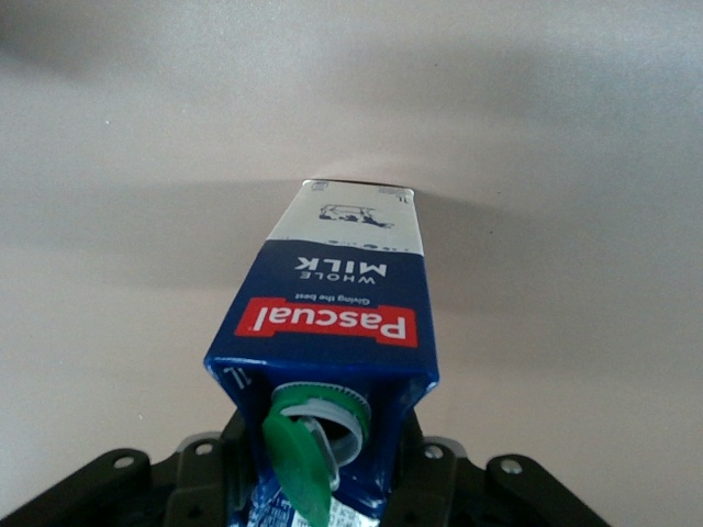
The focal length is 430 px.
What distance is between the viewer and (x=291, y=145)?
282 millimetres

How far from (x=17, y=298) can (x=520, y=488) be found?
0.40 m

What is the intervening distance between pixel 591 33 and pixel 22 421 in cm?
56.0

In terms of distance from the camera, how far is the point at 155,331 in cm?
35.3

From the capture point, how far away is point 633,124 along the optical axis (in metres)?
0.27

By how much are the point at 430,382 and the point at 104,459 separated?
87mm

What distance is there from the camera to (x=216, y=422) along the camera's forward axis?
15.67 inches

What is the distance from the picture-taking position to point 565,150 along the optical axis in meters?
0.28

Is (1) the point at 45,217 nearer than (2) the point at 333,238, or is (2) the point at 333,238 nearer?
(2) the point at 333,238

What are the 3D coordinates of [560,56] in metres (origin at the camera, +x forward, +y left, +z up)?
(0.255, -0.124, 0.128)

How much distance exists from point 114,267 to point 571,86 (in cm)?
34.5

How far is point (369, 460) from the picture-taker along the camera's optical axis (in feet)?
0.43

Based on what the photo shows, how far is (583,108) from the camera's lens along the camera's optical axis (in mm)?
267

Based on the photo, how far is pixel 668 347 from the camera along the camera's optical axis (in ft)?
1.14

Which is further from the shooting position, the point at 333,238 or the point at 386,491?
the point at 333,238

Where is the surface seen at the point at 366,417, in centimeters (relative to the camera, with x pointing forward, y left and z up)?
(12.4, -0.3, -4.4)

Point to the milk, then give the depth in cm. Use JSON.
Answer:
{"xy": [342, 329], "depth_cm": 13.1}

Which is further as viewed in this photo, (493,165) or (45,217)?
(45,217)
